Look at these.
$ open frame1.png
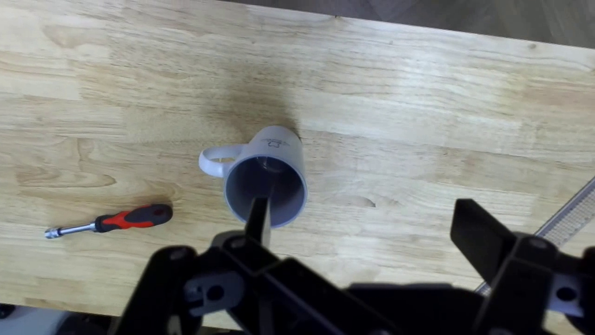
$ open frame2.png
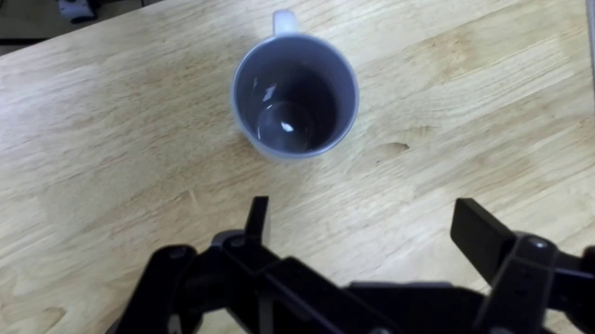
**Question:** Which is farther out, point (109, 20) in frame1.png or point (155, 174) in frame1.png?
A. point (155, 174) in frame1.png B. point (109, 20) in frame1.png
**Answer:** A

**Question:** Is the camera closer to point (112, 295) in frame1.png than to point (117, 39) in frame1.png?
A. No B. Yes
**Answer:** A

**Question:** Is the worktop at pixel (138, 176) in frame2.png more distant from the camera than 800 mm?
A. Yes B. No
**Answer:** B

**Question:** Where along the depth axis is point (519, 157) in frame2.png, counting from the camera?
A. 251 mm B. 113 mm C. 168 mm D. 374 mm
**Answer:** D

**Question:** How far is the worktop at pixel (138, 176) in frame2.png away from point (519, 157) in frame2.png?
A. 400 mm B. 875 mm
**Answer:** A

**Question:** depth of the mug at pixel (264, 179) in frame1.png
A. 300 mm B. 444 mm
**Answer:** B

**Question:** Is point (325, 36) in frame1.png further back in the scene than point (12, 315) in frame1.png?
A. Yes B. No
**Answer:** B

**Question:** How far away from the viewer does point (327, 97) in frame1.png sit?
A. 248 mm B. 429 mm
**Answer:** B

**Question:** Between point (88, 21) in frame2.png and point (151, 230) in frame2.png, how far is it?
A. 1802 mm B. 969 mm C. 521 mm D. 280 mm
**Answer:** B

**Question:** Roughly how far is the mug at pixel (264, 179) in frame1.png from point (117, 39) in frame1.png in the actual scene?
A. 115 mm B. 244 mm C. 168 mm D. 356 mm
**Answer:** B

